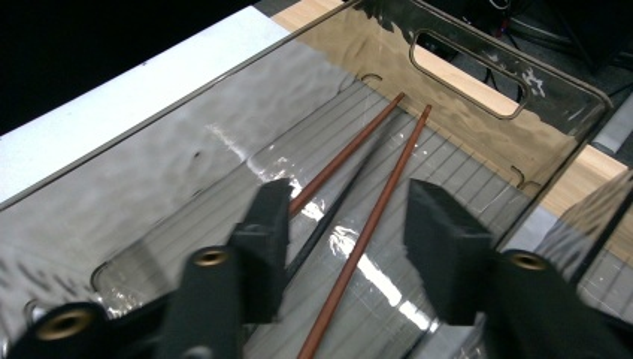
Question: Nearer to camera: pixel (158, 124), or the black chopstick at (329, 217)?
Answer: pixel (158, 124)

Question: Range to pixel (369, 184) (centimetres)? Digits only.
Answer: 22.3

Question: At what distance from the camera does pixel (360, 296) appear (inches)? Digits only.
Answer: 7.3

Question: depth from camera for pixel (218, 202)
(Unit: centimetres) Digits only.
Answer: 21.9

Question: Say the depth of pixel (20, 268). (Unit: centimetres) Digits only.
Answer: 14.2

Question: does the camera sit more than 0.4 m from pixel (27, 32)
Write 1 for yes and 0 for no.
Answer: 0

